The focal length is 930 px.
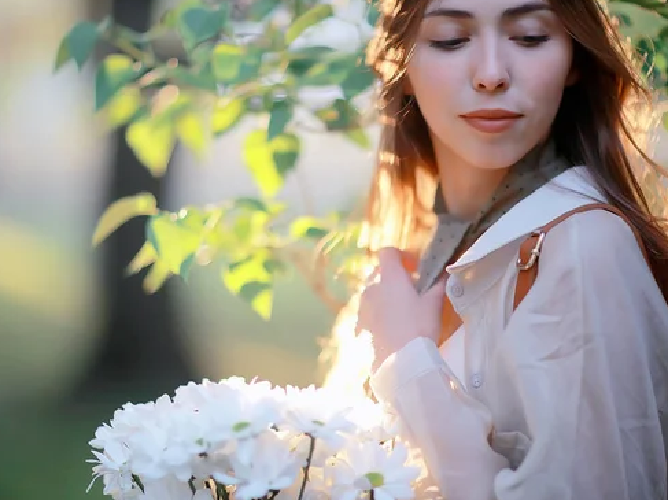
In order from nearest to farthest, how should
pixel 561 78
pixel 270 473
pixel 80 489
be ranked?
pixel 270 473
pixel 561 78
pixel 80 489

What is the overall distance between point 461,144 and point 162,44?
1971 mm

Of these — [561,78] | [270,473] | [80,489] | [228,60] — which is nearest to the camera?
[270,473]

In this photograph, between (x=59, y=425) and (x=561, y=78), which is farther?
(x=59, y=425)

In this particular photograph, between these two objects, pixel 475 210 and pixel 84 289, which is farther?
pixel 84 289

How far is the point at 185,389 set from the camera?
1146 millimetres

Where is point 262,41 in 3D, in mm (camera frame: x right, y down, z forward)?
(-142, -416, 1865)

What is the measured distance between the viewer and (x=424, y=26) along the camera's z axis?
1.30 m

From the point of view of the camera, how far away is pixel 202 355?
3491mm

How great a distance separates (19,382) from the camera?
362cm

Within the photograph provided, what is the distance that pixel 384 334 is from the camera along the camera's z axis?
1296 mm

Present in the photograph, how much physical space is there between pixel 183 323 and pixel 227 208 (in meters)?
1.86

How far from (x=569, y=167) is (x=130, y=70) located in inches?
32.8

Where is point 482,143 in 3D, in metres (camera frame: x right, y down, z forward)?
(0.21, -0.15, 1.30)

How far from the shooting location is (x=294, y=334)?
3.30 metres

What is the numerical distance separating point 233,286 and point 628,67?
813 millimetres

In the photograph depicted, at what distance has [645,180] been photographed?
144 cm

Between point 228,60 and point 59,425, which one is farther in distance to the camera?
point 59,425

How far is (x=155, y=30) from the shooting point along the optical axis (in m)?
1.78

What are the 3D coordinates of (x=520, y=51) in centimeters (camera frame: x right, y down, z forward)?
(25, -27, 125)

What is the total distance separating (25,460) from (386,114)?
2438 millimetres

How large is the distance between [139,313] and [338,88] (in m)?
1.90

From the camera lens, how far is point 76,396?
3.58 meters
